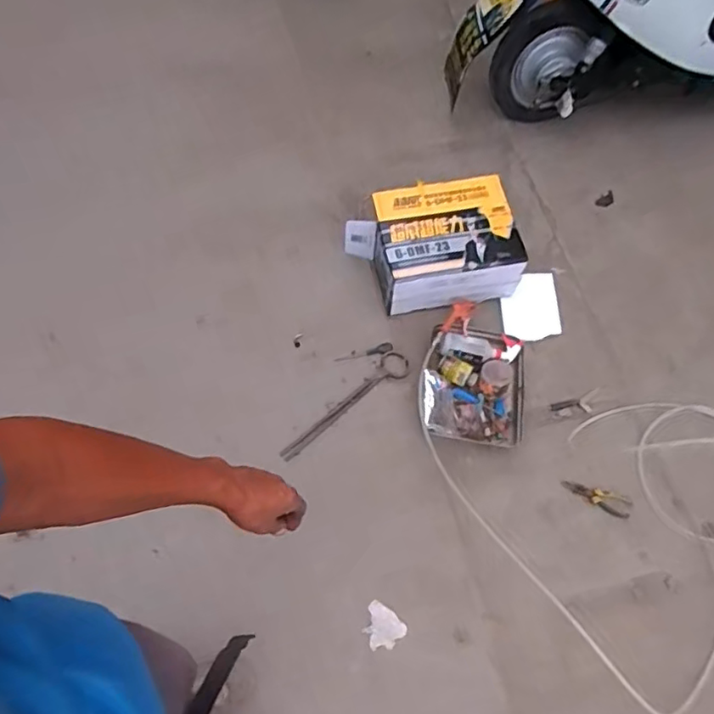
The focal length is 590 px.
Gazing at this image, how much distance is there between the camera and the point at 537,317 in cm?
179.4

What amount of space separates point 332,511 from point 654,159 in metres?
1.583

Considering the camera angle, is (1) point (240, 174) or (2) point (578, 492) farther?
(1) point (240, 174)

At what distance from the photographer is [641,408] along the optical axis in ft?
5.546

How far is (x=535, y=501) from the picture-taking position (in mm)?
1556

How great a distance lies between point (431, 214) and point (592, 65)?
733mm

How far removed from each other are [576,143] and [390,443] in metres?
1.260

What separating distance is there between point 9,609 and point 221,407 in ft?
3.913

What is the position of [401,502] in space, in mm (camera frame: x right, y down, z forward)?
(113, 380, 1518)

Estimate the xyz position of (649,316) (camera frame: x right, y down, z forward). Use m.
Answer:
(0.890, -0.118, 1.842)

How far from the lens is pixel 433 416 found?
1.609m

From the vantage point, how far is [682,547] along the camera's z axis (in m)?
1.531

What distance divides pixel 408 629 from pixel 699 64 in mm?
1882

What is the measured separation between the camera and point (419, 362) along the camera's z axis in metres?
1.674

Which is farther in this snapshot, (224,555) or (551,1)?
(551,1)

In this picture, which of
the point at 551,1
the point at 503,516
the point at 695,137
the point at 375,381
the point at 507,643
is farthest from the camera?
the point at 695,137

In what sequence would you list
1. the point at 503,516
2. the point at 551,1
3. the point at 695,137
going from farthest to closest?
the point at 695,137 → the point at 551,1 → the point at 503,516

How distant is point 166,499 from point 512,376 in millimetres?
1283

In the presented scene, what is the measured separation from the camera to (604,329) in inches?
71.04

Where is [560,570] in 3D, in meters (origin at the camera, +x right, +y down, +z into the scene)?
(0.515, 0.543, 1.473)

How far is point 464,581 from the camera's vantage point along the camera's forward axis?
1433mm

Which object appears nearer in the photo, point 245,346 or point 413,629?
point 413,629

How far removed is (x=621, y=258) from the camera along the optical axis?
196.7 cm
